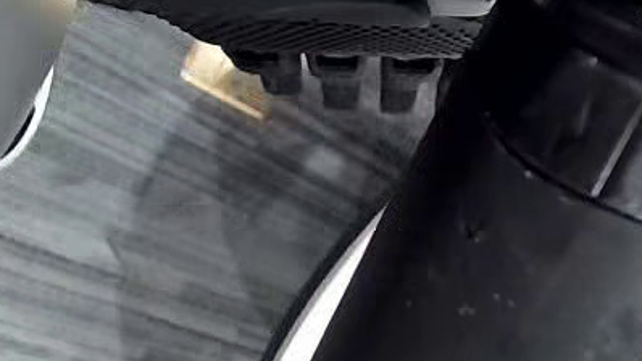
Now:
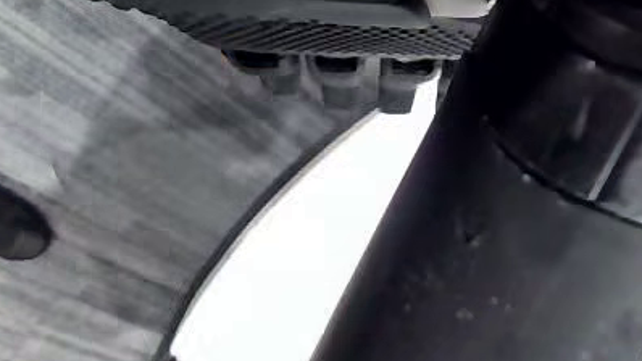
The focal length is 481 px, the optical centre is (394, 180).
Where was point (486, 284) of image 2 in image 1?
on the gripper
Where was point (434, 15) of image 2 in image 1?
on the gripper
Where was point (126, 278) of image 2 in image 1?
[183, 335]
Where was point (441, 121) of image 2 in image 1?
on the gripper
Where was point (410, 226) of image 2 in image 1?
on the gripper
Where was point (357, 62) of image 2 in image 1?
on the gripper
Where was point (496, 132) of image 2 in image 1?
on the gripper
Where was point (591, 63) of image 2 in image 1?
on the gripper
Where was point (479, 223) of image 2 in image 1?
on the gripper
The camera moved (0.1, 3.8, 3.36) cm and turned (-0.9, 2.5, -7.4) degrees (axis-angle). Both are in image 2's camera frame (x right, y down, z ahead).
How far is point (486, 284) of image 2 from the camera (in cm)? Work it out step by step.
Match in image 1: it moves with the camera, so can't triangulate
Estimated depth ≈ 6.2 cm
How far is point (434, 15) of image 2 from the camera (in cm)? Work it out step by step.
Match in image 1: it moves with the camera, so can't triangulate
Estimated depth ≈ 6.7 cm
